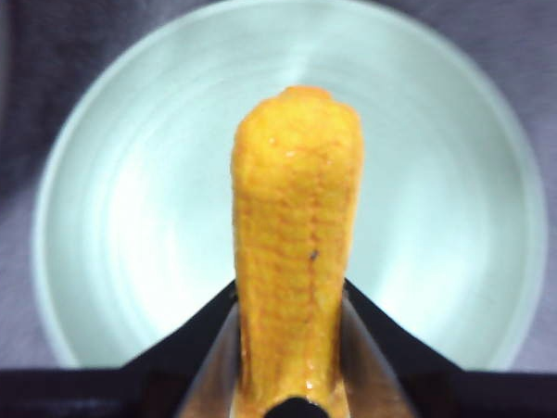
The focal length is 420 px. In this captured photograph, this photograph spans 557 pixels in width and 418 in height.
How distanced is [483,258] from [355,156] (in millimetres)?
122

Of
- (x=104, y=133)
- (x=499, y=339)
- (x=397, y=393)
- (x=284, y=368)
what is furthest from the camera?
(x=499, y=339)

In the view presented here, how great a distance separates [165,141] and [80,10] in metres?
0.061

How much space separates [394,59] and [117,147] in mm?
114

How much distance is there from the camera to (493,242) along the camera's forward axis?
185mm

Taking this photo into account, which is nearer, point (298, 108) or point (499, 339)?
point (298, 108)

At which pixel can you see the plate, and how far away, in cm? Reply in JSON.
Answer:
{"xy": [125, 221], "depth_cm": 18.0}

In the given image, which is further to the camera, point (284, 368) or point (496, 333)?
point (496, 333)

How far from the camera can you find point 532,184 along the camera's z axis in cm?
16.7

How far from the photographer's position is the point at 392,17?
0.499 feet

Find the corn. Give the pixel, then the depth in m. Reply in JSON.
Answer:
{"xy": [297, 247], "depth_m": 0.098}

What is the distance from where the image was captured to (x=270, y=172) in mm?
93

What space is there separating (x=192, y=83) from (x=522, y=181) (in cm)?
13.9

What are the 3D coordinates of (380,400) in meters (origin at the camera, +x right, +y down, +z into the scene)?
(0.022, 0.041, 0.089)

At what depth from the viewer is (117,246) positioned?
0.181m

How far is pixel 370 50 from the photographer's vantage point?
16.3cm

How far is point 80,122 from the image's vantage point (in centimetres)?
15.2

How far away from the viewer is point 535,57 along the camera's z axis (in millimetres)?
184

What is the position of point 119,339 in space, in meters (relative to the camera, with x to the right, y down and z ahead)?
(-0.069, 0.057, 0.185)
